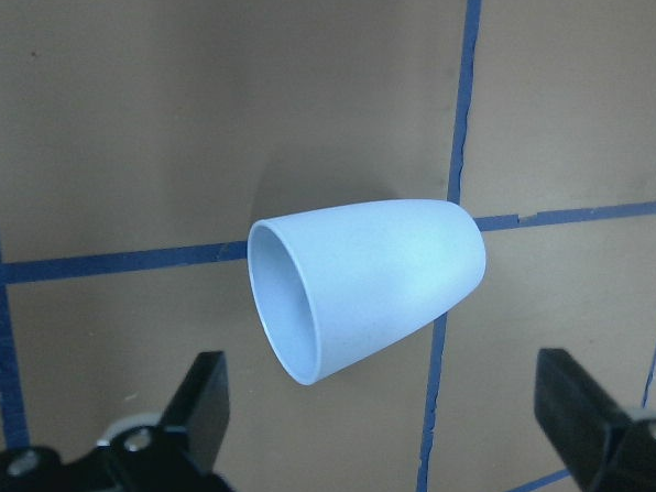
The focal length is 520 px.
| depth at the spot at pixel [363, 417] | 335 mm |
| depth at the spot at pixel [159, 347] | 267 mm |
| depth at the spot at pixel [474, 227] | 263 mm |
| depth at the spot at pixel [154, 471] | 92 mm |
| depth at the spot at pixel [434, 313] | 253 mm |
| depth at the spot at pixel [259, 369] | 294 mm |
